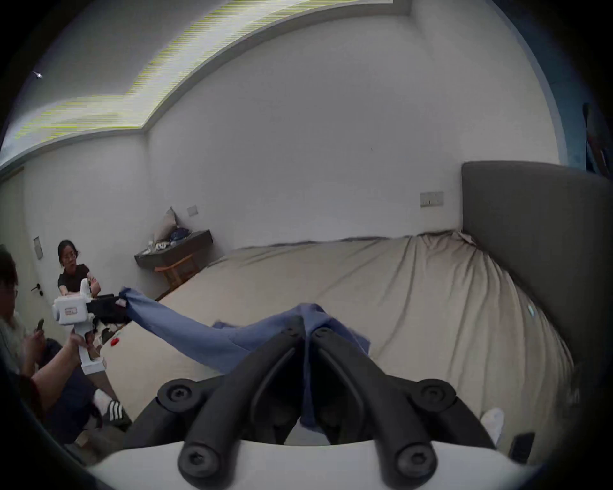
The surface at (x=184, y=198) is how far from the camera? Answer in a sentence. -> Measured from the camera, the surface at (x=184, y=198) is 1.7 m away.
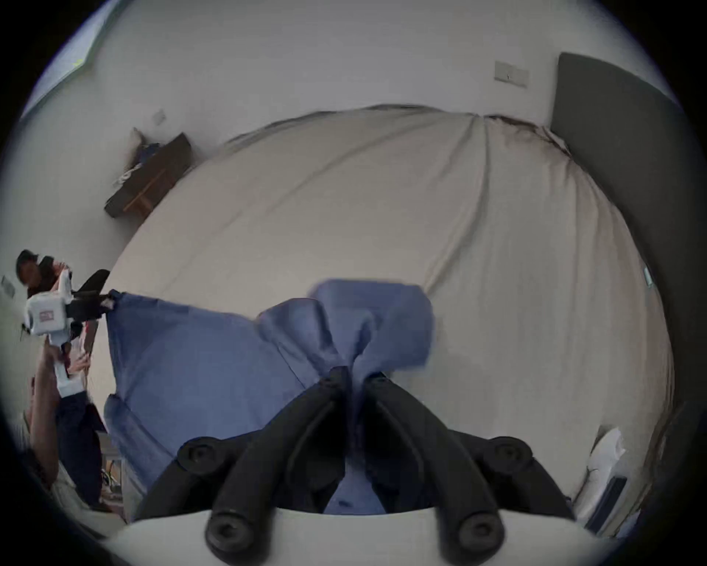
The surface at (x=498, y=293) is how far from the camera? Answer in a sentence. -> Measured from the camera, the surface at (x=498, y=293) is 0.2 m away.
